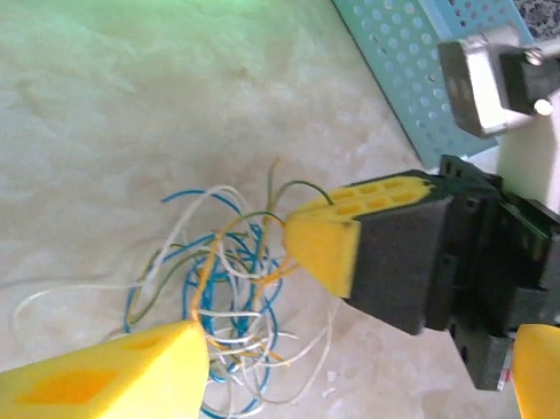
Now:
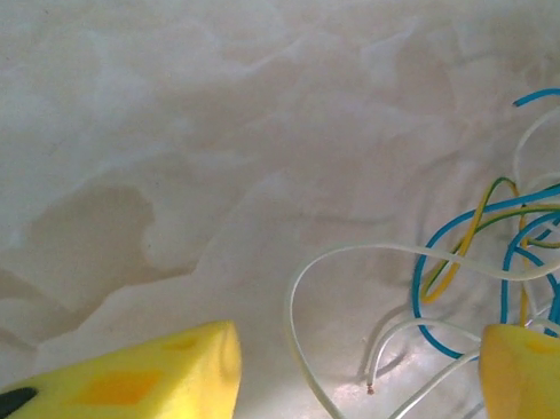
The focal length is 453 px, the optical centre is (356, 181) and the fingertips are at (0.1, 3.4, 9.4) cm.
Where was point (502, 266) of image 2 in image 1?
[182, 292]
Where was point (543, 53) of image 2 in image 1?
[232, 173]
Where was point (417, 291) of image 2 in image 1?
[127, 312]
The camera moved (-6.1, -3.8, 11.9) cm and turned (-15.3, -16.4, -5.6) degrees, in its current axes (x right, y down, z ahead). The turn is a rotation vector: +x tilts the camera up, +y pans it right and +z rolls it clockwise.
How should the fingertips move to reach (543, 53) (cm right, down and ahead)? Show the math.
Same point in image 1: (232, 173)
Lens distortion: small
With the camera's turn undone = (232, 173) rotated by (15.3, 16.4, 5.6) degrees = (370, 44)
Disparity in x = 370 - 543 = -173 px
Pixels from centre = 370 - 356 = 14 px
Depth = (focal length × move right - pixels from centre × move ahead) / disparity = (453 × (-6.1) - 14 × 11.9) / (-173) = (-2763.3 - 166.6) / (-173) = -2929.9 / (-173) = 16.9 cm
Right of the camera = (x - centre x) × depth / focal length = (543 - 356) × 16.9 / 453 = 7.0 cm
Down from the camera = (y - centre y) × depth / focal length = (53 - 181) × 16.9 / 453 = -4.8 cm
From the fingertips = (right, down, depth) - fingertips = (7.0, -4.8, 16.9) - (0.1, 3.4, 9.4) = (6.9, -8.2, 7.5) cm
Between the fingers? no
